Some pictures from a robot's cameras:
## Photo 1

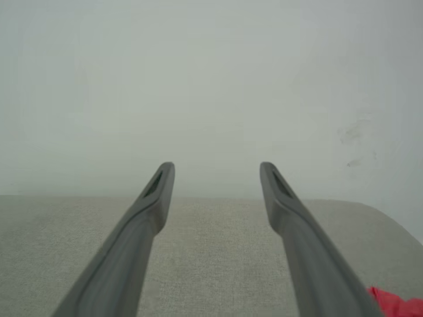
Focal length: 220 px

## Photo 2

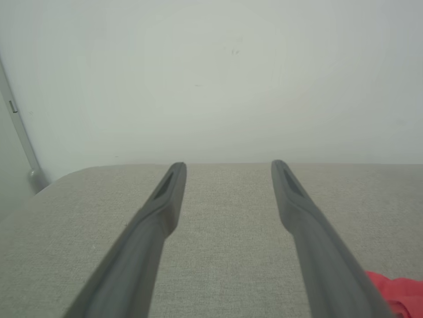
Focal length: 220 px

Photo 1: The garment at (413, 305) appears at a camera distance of 0.23 m.
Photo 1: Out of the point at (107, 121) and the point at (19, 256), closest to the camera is the point at (19, 256).
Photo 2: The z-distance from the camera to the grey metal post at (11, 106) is 0.68 m.
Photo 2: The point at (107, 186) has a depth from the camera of 0.44 m.
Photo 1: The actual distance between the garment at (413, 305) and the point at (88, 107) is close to 0.76 m.
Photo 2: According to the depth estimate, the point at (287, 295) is 0.22 m from the camera.
